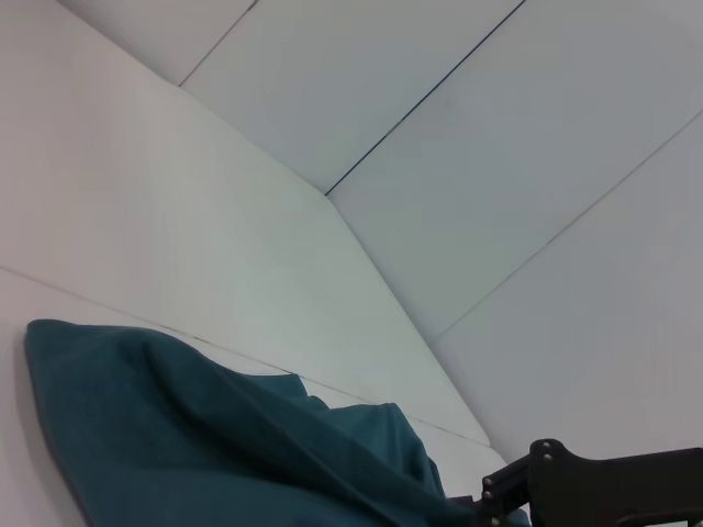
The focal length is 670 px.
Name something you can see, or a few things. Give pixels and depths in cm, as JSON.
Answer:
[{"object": "shirt", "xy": [220, 440], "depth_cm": 39.7}]

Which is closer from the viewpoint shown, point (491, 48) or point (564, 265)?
point (564, 265)

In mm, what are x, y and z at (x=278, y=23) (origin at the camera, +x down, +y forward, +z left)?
(-355, 977, 95)

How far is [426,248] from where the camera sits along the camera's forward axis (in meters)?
1.122

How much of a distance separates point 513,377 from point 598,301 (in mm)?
159

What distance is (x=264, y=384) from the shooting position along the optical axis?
1.700 ft

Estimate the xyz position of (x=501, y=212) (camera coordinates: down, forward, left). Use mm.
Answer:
(-88, 1061, -249)

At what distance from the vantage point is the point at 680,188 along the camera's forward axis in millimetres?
918

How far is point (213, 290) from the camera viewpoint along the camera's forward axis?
58.2cm

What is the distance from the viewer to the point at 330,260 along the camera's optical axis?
0.959m

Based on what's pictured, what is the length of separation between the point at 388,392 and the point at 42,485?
48.8 cm

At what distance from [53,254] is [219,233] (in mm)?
269

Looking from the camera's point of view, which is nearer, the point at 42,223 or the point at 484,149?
the point at 42,223

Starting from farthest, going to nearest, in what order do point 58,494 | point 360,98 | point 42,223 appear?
1. point 360,98
2. point 42,223
3. point 58,494

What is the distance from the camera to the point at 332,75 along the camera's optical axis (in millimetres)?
1079

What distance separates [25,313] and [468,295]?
77.5 centimetres

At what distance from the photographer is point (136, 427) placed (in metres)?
0.362

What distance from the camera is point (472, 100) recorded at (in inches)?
44.95
